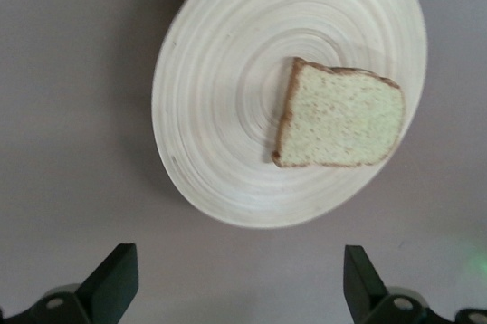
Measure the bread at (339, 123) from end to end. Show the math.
True size ≈ 11.2 cm
Edge pixels: (332, 166), (350, 69)
Size in pixels = sqrt((350 - 332)^2 + (166 - 69)^2) = 99 px
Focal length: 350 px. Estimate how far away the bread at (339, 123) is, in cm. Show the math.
Distance from the camera = focal length * true size / size in pixels = 350 * 11.2 / 99 = 39.6 cm
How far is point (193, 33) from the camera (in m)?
0.289
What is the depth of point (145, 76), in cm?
32.0
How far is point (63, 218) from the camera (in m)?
0.341
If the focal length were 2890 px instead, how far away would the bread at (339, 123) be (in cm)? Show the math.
Distance from the camera = focal length * true size / size in pixels = 2890 * 11.2 / 99 = 326.9 cm
